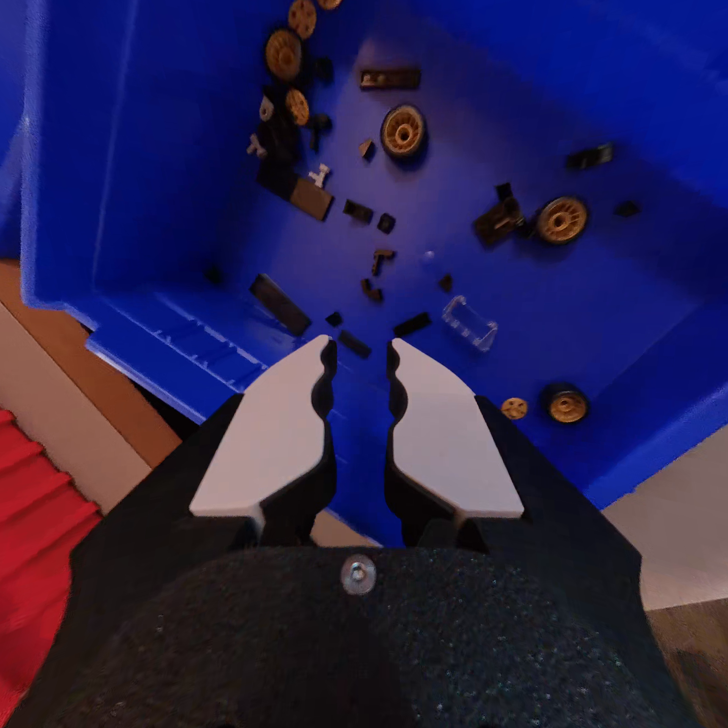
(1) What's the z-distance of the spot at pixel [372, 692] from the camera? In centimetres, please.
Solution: 3.8 centimetres
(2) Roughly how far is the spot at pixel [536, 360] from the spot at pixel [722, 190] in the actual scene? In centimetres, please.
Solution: 10.6 centimetres
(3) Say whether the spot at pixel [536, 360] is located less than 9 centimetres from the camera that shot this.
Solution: nope
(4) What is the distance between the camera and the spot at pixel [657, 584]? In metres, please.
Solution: 0.220 metres
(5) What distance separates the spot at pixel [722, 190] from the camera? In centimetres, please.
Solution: 13.7 centimetres
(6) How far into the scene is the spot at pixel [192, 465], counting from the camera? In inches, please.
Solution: 2.8 inches
